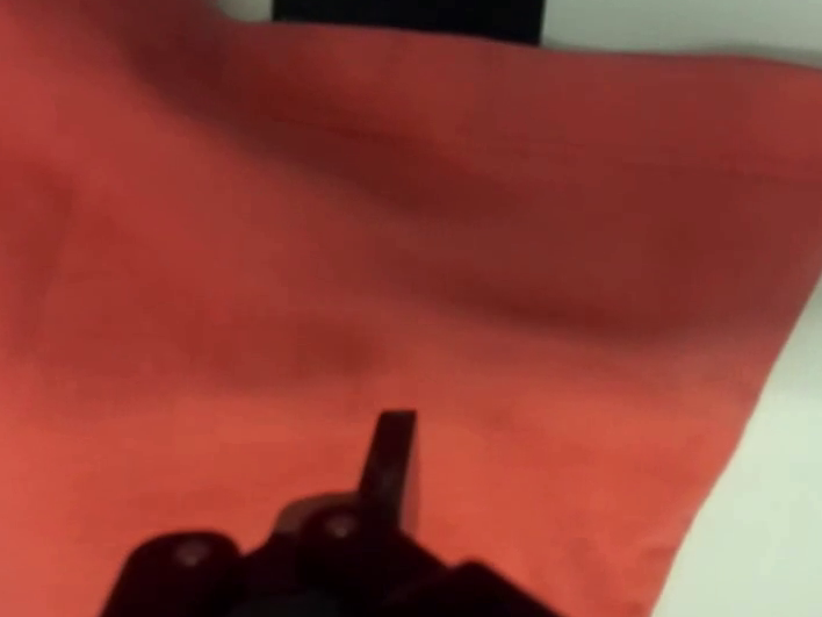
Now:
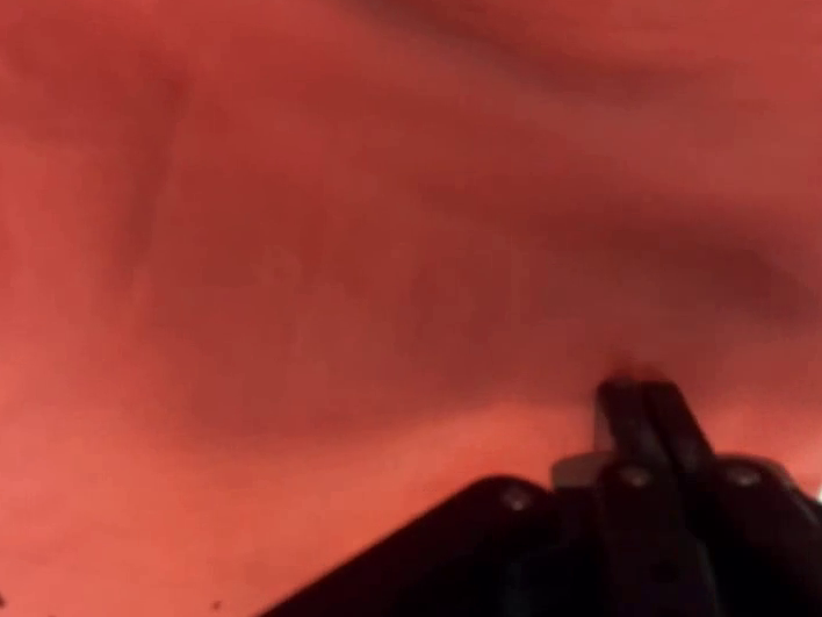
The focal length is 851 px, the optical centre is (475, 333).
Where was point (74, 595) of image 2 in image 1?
out of view
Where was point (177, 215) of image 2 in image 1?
[71, 300]
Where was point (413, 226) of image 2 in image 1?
[294, 314]
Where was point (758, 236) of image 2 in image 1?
[612, 330]
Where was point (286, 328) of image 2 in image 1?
[175, 403]
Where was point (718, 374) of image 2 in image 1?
[577, 451]
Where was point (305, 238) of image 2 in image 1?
[193, 323]
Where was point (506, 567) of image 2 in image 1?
on the gripper
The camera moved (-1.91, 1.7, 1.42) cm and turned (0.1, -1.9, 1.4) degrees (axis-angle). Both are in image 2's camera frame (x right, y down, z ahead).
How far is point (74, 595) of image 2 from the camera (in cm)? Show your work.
Match in image 1: out of view, so can't triangulate
Estimated depth: about 17.7 cm
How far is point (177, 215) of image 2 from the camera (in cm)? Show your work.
Match in image 1: (71, 300)
Lens distortion: small
With the camera's turn undone = (71, 300) rotated by (-0.1, 1.9, -1.4) degrees = (104, 311)
Disparity in y = 311 - 215 = 96 px
Pixels from centre = 311 - 333 = -22 px
Depth = (focal length * move down - pixels from centre * move ahead) / disparity = (851 * 1.7 - (-22) * 1.42) / 96 = (1446.7 - (-31.24)) / 96 = 1477.94 / 96 = 15.4 cm
